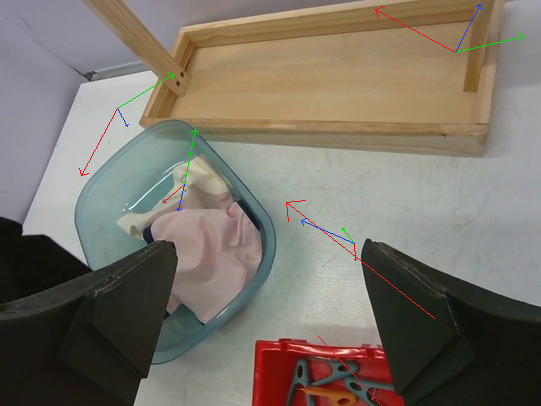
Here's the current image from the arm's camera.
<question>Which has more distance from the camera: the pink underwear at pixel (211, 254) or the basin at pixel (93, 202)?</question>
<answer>The basin.</answer>
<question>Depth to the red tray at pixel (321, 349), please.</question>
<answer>13.1 inches.</answer>
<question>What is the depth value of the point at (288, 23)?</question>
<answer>23.0 inches.</answer>
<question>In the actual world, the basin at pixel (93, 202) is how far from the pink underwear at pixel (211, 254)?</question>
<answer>10.1 inches.</answer>
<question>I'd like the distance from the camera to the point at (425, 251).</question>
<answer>15.8 inches.</answer>
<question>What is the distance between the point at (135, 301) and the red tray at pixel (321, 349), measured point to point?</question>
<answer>10.8 inches.</answer>
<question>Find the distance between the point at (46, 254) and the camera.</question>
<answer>12.0 inches.</answer>
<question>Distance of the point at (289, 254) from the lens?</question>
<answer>18.5 inches.</answer>
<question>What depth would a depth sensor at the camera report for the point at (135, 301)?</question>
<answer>4.1 inches.</answer>
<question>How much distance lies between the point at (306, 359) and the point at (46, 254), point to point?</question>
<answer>11.9 inches.</answer>
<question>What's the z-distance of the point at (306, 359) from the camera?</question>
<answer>15.7 inches.</answer>
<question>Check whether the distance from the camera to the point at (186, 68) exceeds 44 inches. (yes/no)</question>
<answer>No.</answer>
